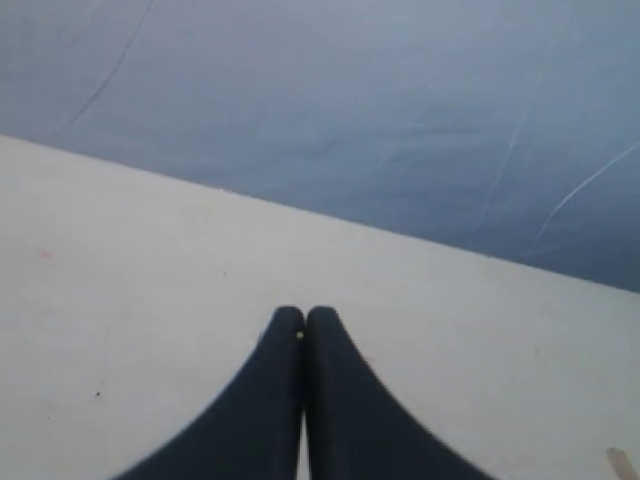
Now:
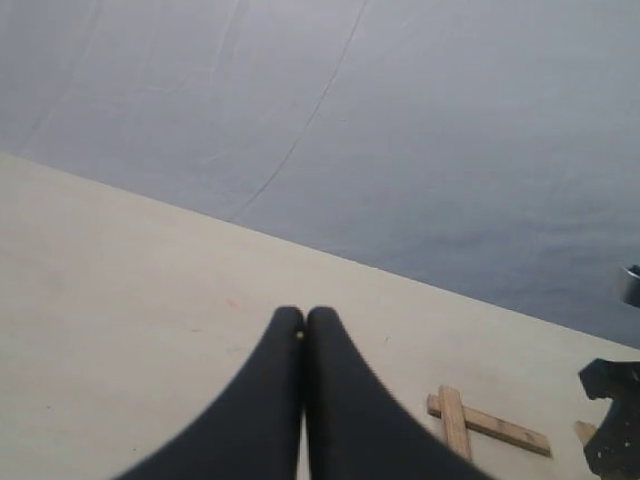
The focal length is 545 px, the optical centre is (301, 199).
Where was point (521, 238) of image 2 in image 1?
[371, 146]
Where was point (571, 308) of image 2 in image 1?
[414, 208]
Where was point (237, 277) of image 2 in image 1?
[55, 218]
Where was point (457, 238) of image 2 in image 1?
[310, 148]
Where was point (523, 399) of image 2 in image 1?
[356, 318]
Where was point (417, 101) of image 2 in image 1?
[265, 2]
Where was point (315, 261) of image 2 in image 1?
[153, 189]
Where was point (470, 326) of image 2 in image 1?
[314, 245]
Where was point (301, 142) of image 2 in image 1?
[135, 47]
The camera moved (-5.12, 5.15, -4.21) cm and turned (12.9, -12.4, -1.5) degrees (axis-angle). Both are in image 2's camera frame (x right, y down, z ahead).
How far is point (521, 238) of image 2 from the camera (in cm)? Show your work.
In image 1: (371, 146)
Lens distortion: small
With the camera's turn undone = (371, 146) rotated by (-12.9, 12.4, 1.5) degrees = (497, 274)
Disparity in y = 274 - 238 = 36 px
Pixels from centre = 274 - 199 = 75 px
Depth = (focal length * move down - pixels from centre * move ahead) / disparity = (545 * 5.15 - 75 * (-4.21)) / 36 = (2806.75 - (-315.75)) / 36 = 3122.5 / 36 = 86.7 cm
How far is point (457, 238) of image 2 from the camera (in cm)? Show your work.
In image 1: (310, 148)
Lens distortion: small
With the camera's turn undone = (310, 148) rotated by (-12.9, 12.4, 1.5) degrees = (431, 274)
Disparity in y = 274 - 238 = 36 px
Pixels from centre = 274 - 199 = 75 px
Depth = (focal length * move down - pixels from centre * move ahead) / disparity = (545 * 5.15 - 75 * (-4.21)) / 36 = (2806.75 - (-315.75)) / 36 = 3122.5 / 36 = 86.7 cm
